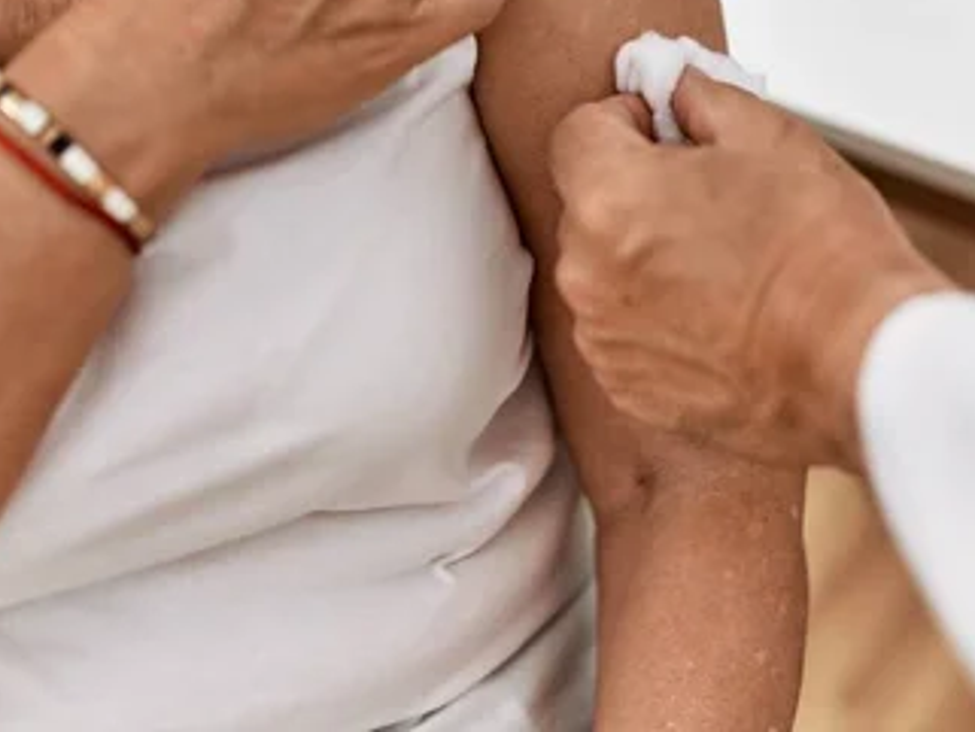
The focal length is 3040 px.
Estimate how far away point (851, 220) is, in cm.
73.0
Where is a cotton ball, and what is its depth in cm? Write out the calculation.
Position in the image: (666, 71)
Edges: (618, 74), (760, 80)
Size in pixels = sqrt((760 - 618)^2 + (80 - 74)^2) = 142 px
Physical size: about 3.8 cm
Depth = focal length * physical size / size in pixels = 3040 * 3.8 / 142 = 81.4 cm
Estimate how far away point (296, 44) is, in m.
0.767
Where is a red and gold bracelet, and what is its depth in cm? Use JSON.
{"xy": [62, 162], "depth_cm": 73.6}
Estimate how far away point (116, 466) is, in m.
0.784
